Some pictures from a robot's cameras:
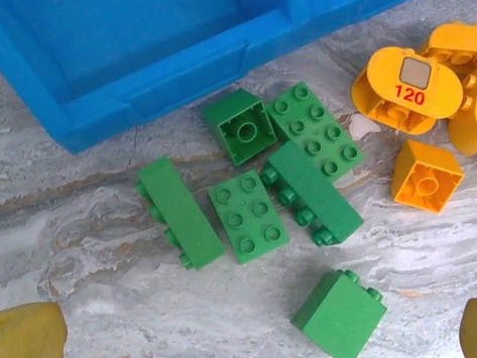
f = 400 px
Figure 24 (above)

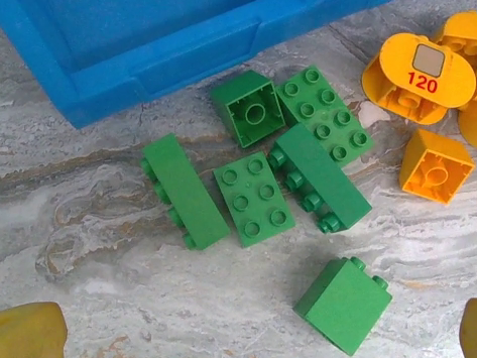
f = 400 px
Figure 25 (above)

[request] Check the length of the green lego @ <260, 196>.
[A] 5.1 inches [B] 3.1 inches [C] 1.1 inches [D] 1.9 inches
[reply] [D] 1.9 inches
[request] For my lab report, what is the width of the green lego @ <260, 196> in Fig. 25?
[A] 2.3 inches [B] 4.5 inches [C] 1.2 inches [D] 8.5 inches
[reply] [C] 1.2 inches
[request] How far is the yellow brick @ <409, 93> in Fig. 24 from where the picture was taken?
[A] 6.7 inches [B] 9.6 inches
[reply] [B] 9.6 inches
